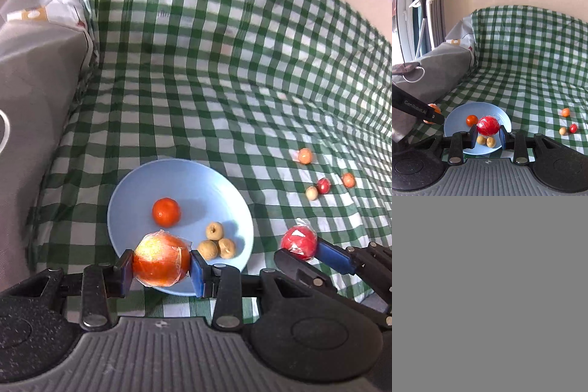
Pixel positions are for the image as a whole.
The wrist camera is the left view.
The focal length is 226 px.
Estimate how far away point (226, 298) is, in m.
0.072
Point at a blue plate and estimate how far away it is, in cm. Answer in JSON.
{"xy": [199, 183], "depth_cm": 33.9}
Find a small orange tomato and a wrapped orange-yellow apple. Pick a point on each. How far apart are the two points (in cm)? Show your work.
Small orange tomato: at (165, 211), depth ≈ 28.5 cm
Wrapped orange-yellow apple: at (160, 262), depth ≈ 12.5 cm
Gap in the image plane ≈ 2.1 cm
Depth gap = 28.5 − 12.5 = 16.0 cm
Straight-line distance = √(gap in the image plane² + depth gap²) = √(2.1² + 16.0²) = 16.1 cm
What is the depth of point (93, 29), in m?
0.390
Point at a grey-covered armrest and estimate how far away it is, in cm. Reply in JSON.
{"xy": [2, 119], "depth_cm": 17.7}
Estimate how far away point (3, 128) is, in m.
0.179
